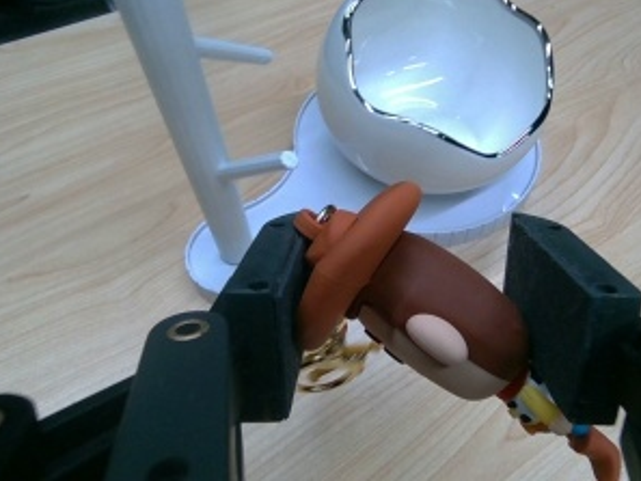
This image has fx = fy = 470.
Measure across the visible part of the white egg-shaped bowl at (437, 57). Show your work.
Physical size ≈ 12.8 cm
Edges: (322, 51), (549, 105)
Size in the image = √((549 − 322)² + (105 − 51)²) = 233 px
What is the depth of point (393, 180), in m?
0.251
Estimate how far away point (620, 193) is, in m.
0.314
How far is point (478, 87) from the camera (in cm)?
31.0
